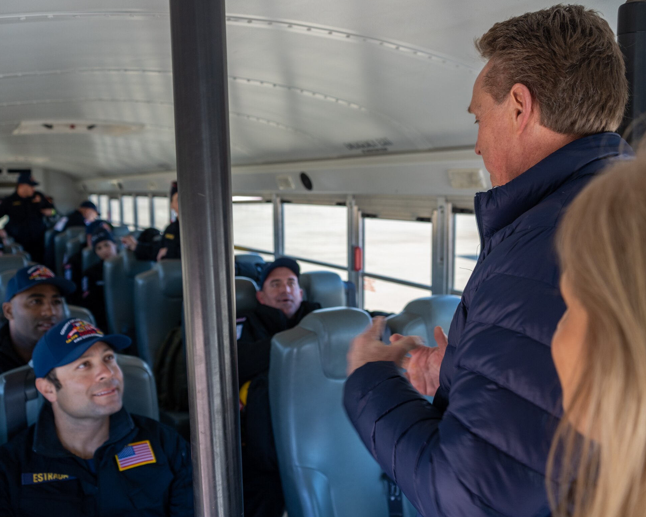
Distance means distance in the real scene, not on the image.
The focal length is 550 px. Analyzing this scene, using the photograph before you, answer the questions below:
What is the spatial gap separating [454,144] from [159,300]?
252 cm

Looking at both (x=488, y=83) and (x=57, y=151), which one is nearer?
(x=488, y=83)

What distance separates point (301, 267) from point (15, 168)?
8.52m

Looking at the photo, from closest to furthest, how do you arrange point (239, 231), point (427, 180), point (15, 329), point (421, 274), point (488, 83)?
point (488, 83) < point (15, 329) < point (427, 180) < point (421, 274) < point (239, 231)

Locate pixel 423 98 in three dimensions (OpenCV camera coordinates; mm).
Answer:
(564, -897, 3089)

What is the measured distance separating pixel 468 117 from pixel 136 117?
3.38 meters

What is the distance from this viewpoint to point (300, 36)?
2.49 m

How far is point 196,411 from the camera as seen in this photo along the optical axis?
91 cm

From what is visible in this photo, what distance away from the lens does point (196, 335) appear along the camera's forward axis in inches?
35.0

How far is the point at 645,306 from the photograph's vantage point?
0.54 meters

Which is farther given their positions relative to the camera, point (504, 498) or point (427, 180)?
point (427, 180)

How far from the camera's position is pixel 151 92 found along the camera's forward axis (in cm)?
398

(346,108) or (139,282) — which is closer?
(346,108)

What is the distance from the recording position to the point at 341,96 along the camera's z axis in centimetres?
344

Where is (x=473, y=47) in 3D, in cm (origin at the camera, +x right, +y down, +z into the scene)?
(64, -90, 236)

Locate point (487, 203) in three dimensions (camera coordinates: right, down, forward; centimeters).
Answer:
(32, -11, 106)

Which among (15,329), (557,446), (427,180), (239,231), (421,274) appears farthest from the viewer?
(239,231)

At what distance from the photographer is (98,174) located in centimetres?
1205

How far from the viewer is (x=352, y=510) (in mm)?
2401

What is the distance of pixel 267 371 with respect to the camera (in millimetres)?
3126

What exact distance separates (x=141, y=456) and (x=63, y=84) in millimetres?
2780

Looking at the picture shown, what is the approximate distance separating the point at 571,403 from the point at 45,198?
9768 mm

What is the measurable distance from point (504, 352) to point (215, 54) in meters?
0.63
